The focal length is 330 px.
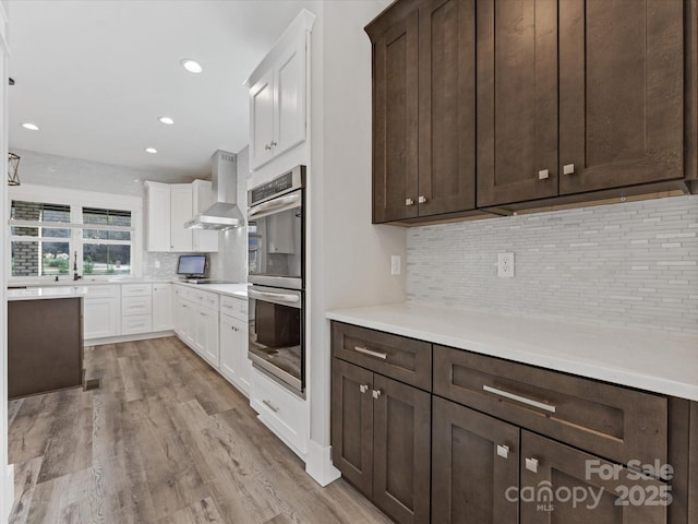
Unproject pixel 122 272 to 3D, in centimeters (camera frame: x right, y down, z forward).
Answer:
(-378, 17, 548)

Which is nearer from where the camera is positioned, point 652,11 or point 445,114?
point 652,11

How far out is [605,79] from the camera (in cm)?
106

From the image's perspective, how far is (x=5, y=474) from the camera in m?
1.50

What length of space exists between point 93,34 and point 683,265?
3.61m

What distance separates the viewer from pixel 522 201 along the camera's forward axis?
1271mm

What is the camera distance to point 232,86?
9.94 ft

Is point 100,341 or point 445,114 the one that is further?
point 100,341

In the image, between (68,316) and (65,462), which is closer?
(65,462)

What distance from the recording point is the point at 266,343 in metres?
2.16

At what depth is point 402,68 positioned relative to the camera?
173cm

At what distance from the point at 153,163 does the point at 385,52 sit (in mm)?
4763

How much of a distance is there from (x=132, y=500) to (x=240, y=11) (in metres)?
2.87

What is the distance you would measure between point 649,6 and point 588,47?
6.2 inches

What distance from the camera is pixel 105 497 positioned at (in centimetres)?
163

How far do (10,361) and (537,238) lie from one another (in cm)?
417

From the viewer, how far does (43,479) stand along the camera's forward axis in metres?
1.76

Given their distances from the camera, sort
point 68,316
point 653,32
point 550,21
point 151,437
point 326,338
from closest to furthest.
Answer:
point 653,32 < point 550,21 < point 326,338 < point 151,437 < point 68,316

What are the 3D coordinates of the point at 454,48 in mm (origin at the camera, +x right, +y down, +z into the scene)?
(475, -962, 1481)

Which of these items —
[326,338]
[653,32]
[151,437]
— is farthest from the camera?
[151,437]

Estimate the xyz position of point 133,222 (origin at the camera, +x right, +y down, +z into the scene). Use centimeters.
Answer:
(-361, -67, 550)

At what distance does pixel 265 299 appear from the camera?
2.10 m

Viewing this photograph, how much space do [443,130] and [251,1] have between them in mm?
1548
